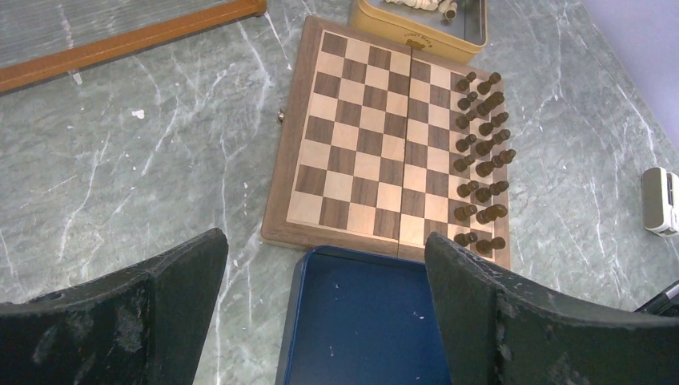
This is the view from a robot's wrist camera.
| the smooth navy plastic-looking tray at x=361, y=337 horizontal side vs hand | Right |
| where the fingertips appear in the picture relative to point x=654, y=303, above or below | Above |
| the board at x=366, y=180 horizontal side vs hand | Right |
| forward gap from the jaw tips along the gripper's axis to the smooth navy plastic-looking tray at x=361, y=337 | 3 centimetres |
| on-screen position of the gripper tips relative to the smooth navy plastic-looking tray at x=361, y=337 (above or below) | Above |
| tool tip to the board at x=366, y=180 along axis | 17 centimetres |
